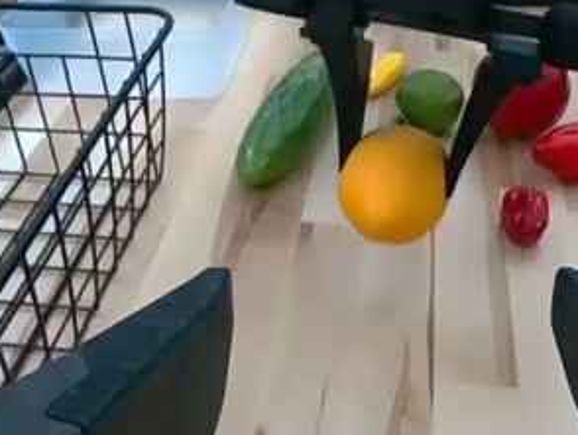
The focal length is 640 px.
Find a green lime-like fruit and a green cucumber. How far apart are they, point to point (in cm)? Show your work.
Green lime-like fruit: pixel (431, 91), depth ≈ 47.4 cm
Green cucumber: pixel (295, 109), depth ≈ 46.3 cm
Gap in the image plane ≈ 10.1 cm
Depth gap = 47.4 − 46.3 = 1.1 cm
Total distance = √(gap in the image plane² + depth gap²) = √(10.1² + 1.1²) = 10.2 cm
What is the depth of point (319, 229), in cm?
41.8
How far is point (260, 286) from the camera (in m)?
0.38
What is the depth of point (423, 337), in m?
0.35
